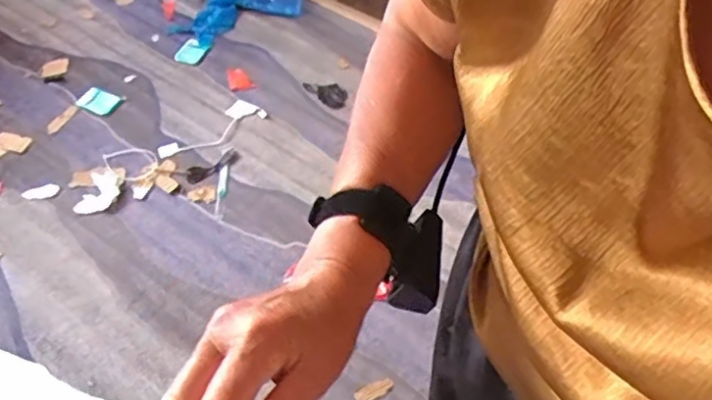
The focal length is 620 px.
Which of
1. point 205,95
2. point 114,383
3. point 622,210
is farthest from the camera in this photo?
point 205,95

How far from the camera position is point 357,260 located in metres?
0.379

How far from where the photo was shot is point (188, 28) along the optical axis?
1.923 metres

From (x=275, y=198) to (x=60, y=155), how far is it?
560 millimetres

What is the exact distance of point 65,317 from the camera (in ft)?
4.282

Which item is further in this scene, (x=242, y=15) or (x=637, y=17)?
(x=242, y=15)

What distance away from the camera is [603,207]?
24.1cm

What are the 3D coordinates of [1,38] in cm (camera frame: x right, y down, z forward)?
(-104.0, -47.4, 178.1)

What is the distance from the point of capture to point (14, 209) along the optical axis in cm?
144.4

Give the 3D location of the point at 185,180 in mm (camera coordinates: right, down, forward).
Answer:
(-421, -50, 1528)

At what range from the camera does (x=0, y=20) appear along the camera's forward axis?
181.0 centimetres

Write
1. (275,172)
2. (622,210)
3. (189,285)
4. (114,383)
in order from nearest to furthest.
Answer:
(622,210) → (114,383) → (189,285) → (275,172)

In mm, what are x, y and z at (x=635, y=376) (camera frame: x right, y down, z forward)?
(101, 63, 228)

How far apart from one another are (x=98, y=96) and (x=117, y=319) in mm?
687

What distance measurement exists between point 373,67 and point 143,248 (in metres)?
1.123

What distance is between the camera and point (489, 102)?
0.264 metres

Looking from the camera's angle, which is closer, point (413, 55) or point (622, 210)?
point (622, 210)

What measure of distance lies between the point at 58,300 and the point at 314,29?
1.095 meters

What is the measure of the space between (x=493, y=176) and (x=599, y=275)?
0.057 meters

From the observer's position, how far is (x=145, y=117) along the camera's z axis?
5.511ft

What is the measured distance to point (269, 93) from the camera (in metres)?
1.778

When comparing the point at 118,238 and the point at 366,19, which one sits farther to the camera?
the point at 366,19

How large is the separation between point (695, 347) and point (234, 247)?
129.2 cm
